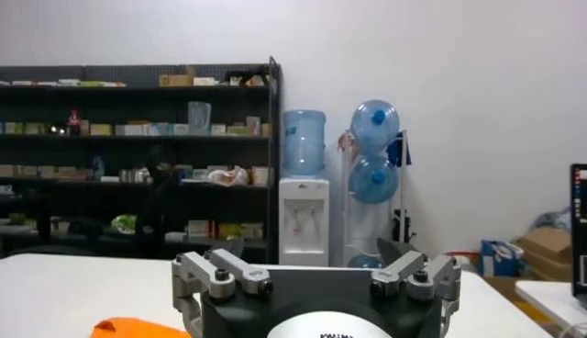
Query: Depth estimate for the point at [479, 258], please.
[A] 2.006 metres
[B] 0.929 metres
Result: [A] 2.006 metres
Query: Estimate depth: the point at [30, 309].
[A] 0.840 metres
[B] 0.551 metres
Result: [B] 0.551 metres
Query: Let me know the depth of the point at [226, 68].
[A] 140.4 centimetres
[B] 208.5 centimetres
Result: [B] 208.5 centimetres
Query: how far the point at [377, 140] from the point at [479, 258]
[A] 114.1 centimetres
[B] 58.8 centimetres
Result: [A] 114.1 centimetres
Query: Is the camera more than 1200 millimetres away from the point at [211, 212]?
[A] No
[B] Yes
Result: [B] Yes
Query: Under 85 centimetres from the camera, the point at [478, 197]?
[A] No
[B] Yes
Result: [A] No
